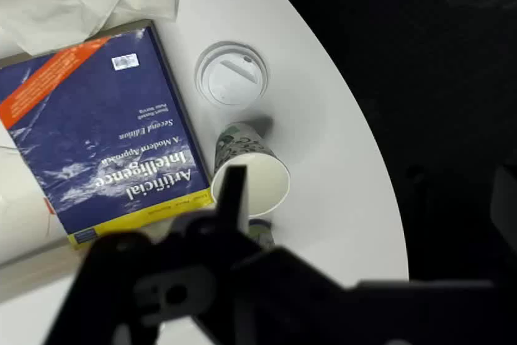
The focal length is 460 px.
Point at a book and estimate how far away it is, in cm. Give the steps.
Pixel: (85, 101)
Edges: (24, 161), (181, 105)
Size in pixels = sqrt((181 - 24)^2 + (161 - 105)^2) = 167 px
True size ≈ 18.8 cm
Depth = focal length * true size / size in pixels = 460 * 18.8 / 167 = 51.8 cm
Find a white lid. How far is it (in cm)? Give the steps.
Pixel: (231, 70)
Edges: (197, 67), (266, 84)
Size in pixels = sqrt((266 - 197)^2 + (84 - 67)^2) = 71 px
True size ≈ 8.9 cm
Depth = focal length * true size / size in pixels = 460 * 8.9 / 71 = 57.7 cm
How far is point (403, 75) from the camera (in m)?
1.582
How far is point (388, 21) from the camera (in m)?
1.495
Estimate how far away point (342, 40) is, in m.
1.492
